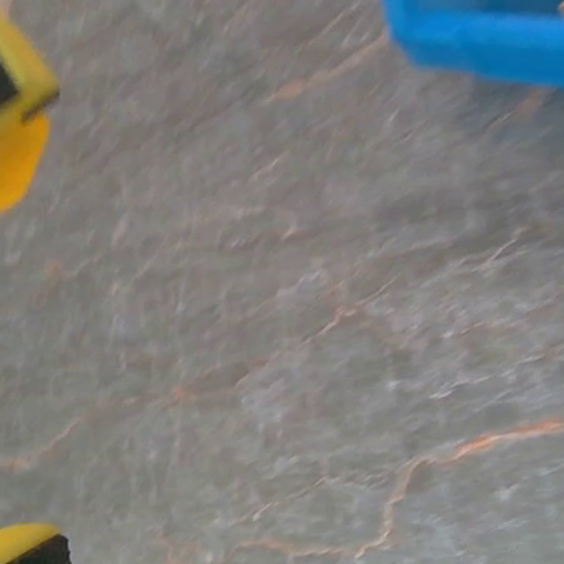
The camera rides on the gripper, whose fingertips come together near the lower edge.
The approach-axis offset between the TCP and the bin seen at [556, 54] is 24.2 cm.
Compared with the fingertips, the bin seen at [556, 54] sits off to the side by 8.6 cm to the right.
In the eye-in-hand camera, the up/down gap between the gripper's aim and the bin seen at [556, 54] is 4.8 cm up.
